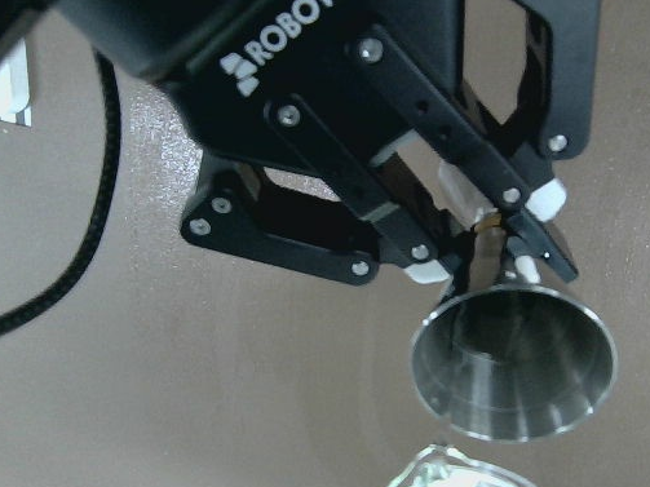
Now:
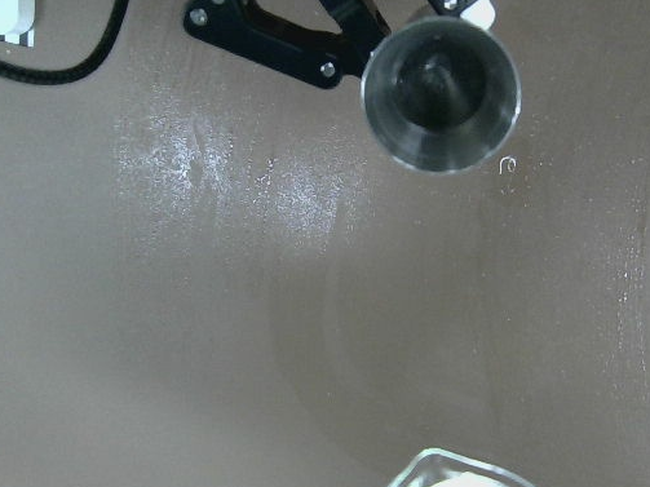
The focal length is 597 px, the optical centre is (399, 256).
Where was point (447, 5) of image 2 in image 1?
[509, 199]
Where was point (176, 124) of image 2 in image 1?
hidden
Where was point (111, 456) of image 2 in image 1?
out of view
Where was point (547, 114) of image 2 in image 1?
[605, 200]
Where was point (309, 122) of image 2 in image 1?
hidden
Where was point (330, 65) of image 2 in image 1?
[362, 263]
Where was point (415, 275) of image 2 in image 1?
hidden
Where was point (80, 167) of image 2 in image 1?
hidden
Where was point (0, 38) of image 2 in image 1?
out of view
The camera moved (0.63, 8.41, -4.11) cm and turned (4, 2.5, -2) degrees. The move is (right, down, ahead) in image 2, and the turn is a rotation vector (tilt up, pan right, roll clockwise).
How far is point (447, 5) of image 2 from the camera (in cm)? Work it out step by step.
In image 1: (509, 199)
Lens distortion: small
Corrected for the turn = (509, 199) rotated by (-4, -2.5, 2) degrees = (483, 244)
Disparity in y = 244 - 5 = 239 px
Pixels from centre = 244 - 256 = -12 px
Depth = (focal length × move down - pixels from centre × move ahead) / disparity = (597 × 8.41 - (-12) × (-4.11)) / 239 = (5020.77 - 49.32) / 239 = 4971.45 / 239 = 20.8 cm
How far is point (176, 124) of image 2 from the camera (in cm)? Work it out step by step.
In image 1: hidden, so can't triangulate
Depth ≈ 42.7 cm
